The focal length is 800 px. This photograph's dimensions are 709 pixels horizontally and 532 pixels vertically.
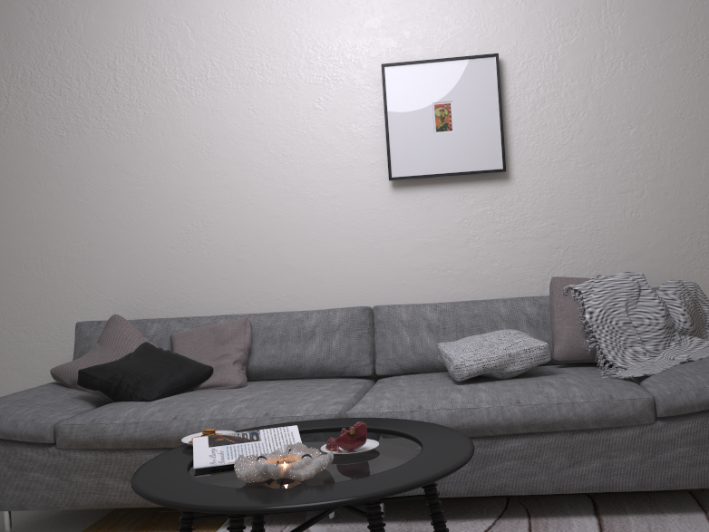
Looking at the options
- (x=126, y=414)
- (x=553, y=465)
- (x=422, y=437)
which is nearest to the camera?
(x=422, y=437)

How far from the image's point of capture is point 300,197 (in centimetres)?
410

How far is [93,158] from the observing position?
169 inches

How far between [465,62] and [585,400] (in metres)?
1.84

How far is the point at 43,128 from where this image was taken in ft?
14.2

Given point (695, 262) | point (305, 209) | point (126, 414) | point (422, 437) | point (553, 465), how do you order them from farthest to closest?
point (305, 209), point (695, 262), point (126, 414), point (553, 465), point (422, 437)

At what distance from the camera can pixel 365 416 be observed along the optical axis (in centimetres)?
290

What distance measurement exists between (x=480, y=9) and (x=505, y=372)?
6.09ft

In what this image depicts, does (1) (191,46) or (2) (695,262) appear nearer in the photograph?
(2) (695,262)

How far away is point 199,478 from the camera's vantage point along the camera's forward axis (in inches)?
84.4

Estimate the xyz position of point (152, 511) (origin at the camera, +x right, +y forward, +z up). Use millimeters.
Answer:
(-820, 3350, -1002)

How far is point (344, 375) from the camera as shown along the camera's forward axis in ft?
12.2

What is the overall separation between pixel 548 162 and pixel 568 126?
20 cm

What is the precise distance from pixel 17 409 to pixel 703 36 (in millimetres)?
3449

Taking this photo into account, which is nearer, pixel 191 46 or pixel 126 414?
pixel 126 414

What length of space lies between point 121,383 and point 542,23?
8.40 feet

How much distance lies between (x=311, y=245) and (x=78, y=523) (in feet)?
5.39

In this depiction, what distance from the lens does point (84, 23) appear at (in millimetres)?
4279

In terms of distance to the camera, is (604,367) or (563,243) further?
(563,243)

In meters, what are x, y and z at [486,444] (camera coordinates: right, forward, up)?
(0.47, 2.83, -0.63)

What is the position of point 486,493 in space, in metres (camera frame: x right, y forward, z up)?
(0.47, 2.83, -0.81)

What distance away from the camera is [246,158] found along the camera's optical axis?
13.6 feet

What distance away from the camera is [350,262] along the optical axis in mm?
4066
